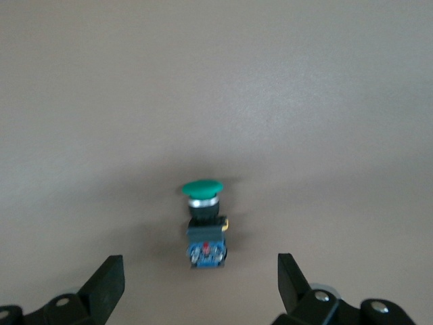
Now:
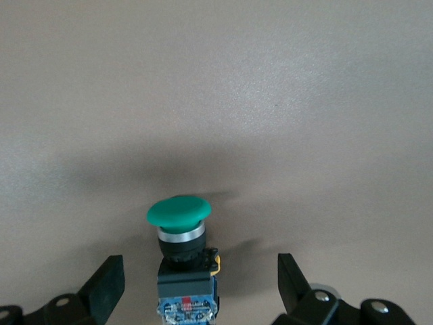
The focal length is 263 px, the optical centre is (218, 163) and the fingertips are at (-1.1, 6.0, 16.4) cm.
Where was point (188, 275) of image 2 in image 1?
[207, 228]
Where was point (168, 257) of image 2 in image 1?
[195, 216]
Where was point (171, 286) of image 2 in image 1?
[196, 235]
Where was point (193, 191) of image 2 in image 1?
[211, 177]
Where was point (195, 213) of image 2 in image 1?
[212, 188]
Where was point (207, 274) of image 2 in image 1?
[219, 228]
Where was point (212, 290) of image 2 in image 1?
[223, 239]
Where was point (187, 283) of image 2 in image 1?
[206, 233]
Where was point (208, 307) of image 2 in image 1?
[220, 250]
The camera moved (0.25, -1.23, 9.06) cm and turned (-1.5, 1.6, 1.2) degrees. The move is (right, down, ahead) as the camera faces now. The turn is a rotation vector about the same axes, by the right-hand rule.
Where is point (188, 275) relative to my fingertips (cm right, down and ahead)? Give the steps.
In image 1: (207, 228)
Lens distortion: small
Without the rotation = (207, 228) rotated by (1.5, -1.6, -1.2) degrees = (201, 221)
Shift in y = 221 − 275 = -54 px
Pixels from centre = 221 − 163 = 58 px
Depth = (focal length × move down − pixels from centre × move ahead) / shift = (263 × (-1.23) − 58 × 9.06) / (-54) = (-323.49 − 525.48) / (-54) = -848.97 / (-54) = 15.7 cm
Right of the camera = (x − centre x) × depth / focal length = (188 − 218) × 15.7 / 263 = -1.8 cm
Down from the camera = (y − centre y) × depth / focal length = (275 − 163) × 15.7 / 263 = 6.7 cm
From the fingertips = (right, down, depth) − fingertips = (-1.8, 6.7, 15.7) − (-1.1, 6.0, 16.4) = (-0.7, 0.7, -0.7) cm
Is that point where the fingertips would close? yes
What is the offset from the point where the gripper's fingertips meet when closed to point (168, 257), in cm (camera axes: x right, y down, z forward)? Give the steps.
In image 1: (195, 216)
Lens distortion: small
Without the rotation = (195, 216) rotated by (1.5, -1.6, -1.2) degrees = (189, 210)
Shift in y = 210 − 257 = -47 px
Pixels from centre = 210 − 163 = 47 px
Depth = (focal length × move down − pixels from centre × move ahead) / shift = (263 × (-1.23) − 47 × 9.06) / (-47) = (-323.49 − 425.82) / (-47) = -749.31 / (-47) = 15.9 cm
Right of the camera = (x − centre x) × depth / focal length = (168 − 218) × 15.9 / 263 = -3.0 cm
Down from the camera = (y − centre y) × depth / focal length = (257 − 163) × 15.9 / 263 = 5.7 cm
From the fingertips = (right, down, depth) − fingertips = (-3.0, 5.7, 15.9) − (-1.1, 6.0, 16.4) = (-1.9, -0.3, -0.5) cm
Is that point where the fingertips would close? yes
